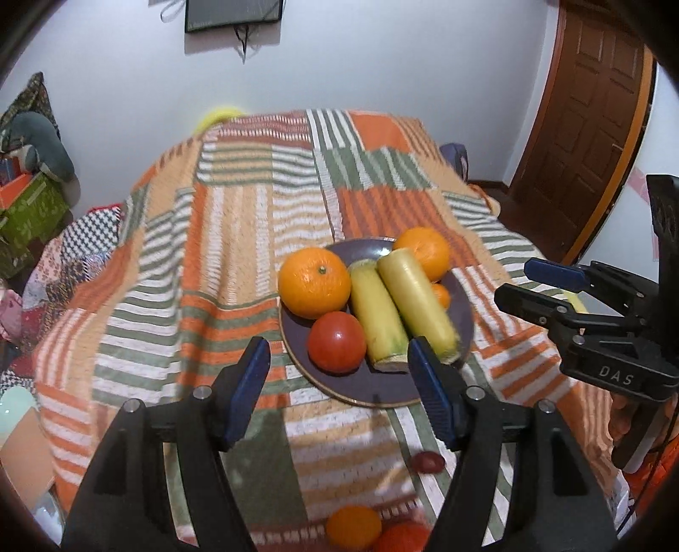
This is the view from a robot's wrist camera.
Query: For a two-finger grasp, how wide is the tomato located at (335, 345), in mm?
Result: About 47mm.
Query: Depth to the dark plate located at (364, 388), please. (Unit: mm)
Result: I'd say 199mm.
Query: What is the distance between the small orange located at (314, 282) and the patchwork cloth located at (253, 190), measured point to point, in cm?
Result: Looks like 21.2cm.
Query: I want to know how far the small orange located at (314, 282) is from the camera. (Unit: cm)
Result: The small orange located at (314, 282) sits about 21.7cm away.
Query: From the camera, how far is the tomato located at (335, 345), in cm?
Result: 19.2cm.
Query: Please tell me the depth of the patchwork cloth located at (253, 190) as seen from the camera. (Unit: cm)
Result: Maybe 35.1cm.
